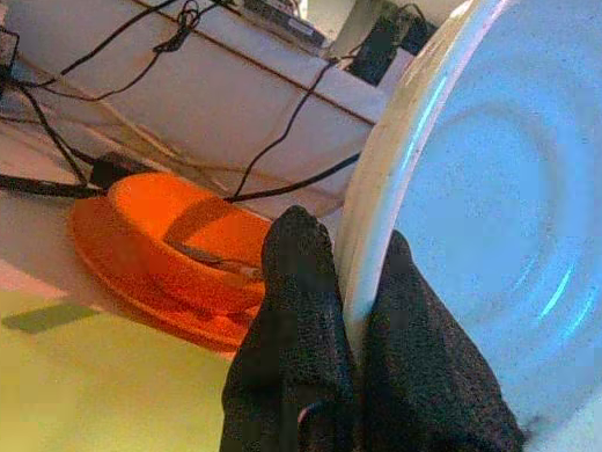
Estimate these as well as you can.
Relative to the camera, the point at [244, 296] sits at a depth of 13.2 in.
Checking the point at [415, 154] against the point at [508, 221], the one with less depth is the point at [415, 154].
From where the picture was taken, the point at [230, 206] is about 18.4 in away.
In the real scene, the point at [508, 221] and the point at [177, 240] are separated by 13.0 in, point to point.
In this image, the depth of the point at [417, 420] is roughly 2.2 in.
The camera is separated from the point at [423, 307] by 2.6 in.
